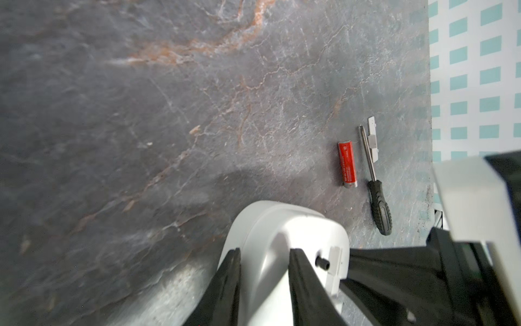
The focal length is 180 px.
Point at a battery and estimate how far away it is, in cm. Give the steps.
Location: (344, 146)
Edges: (344, 142), (350, 187)
Size in the image = sqrt((350 - 344)^2 + (187 - 142)^2) = 45 px
Actual size: about 4.7 cm
Depth = focal length * actual size / size in the image = 180 * 4.7 / 45 = 18.8 cm
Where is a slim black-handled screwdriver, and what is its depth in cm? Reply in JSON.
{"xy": [380, 212], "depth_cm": 23.9}
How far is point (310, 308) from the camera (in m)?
0.06
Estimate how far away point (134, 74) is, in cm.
8.8
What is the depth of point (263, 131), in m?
0.14
